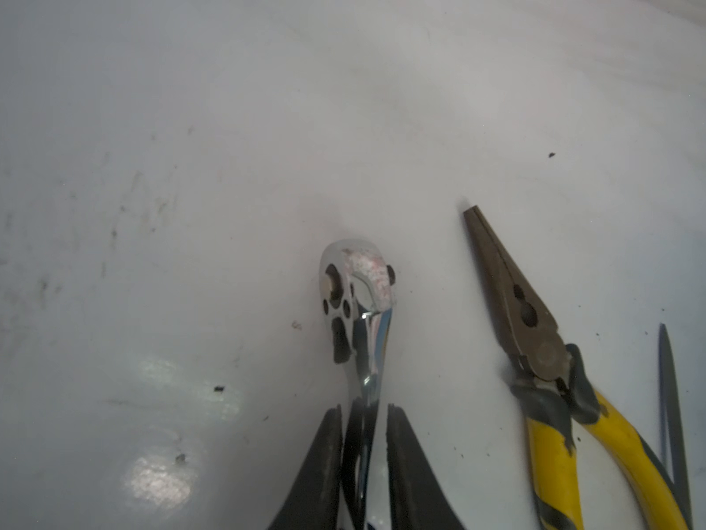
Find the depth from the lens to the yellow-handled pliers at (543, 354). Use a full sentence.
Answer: In camera coordinates, the yellow-handled pliers at (543, 354) have a depth of 11.2 centimeters.
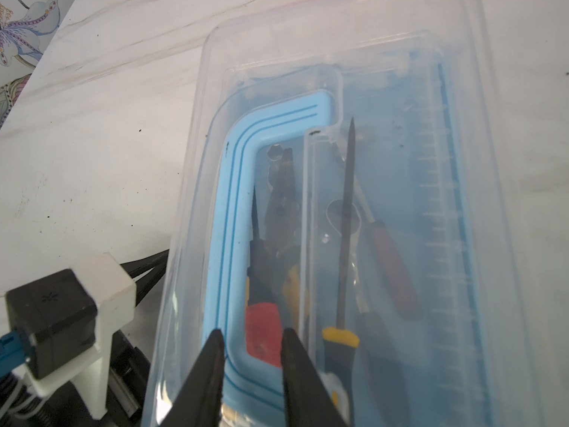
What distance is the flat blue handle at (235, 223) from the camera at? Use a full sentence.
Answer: Looking through the camera, the flat blue handle at (235, 223) is about 11.7 centimeters away.
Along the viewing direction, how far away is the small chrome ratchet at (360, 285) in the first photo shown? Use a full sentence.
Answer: The z-distance from the camera to the small chrome ratchet at (360, 285) in the first photo shown is 8.9 centimeters.
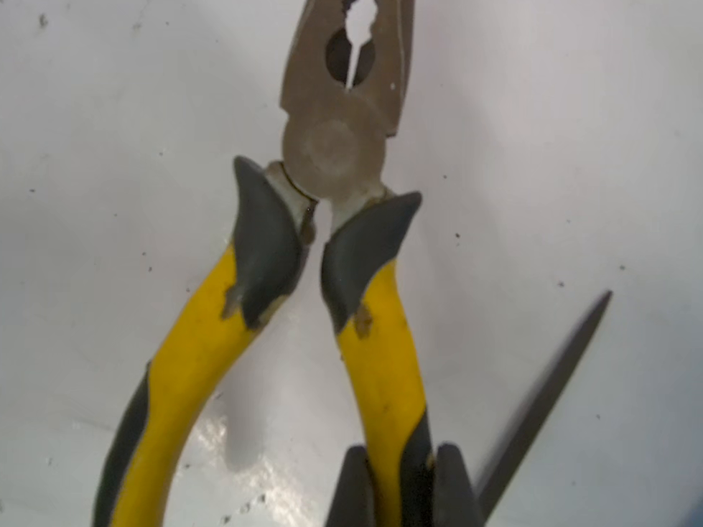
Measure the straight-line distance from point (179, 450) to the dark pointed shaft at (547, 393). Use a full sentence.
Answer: The 3D distance between point (179, 450) and the dark pointed shaft at (547, 393) comes to 9.0 centimeters.
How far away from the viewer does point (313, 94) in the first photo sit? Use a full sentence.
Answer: The distance from the camera to point (313, 94) in the first photo comes out to 11.8 centimeters.
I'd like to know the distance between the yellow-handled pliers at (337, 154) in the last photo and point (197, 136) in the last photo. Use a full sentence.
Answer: The actual distance between the yellow-handled pliers at (337, 154) in the last photo and point (197, 136) in the last photo is close to 6.0 centimeters.
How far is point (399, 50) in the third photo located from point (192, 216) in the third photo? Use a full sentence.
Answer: The distance separating point (399, 50) in the third photo and point (192, 216) in the third photo is roughly 7.5 centimeters.
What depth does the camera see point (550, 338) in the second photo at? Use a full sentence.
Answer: The range from the camera to point (550, 338) in the second photo is 19.0 centimeters.
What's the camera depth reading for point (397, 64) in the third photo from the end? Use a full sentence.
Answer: Looking through the camera, point (397, 64) in the third photo from the end is about 12.8 centimeters away.
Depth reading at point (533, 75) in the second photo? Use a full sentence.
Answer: Point (533, 75) in the second photo appears at a camera distance of 23.1 centimeters.
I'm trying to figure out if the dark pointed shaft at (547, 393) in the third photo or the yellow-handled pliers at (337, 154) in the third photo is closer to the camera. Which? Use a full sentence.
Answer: Between the dark pointed shaft at (547, 393) in the third photo and the yellow-handled pliers at (337, 154) in the third photo, the lens is nearest to the yellow-handled pliers.
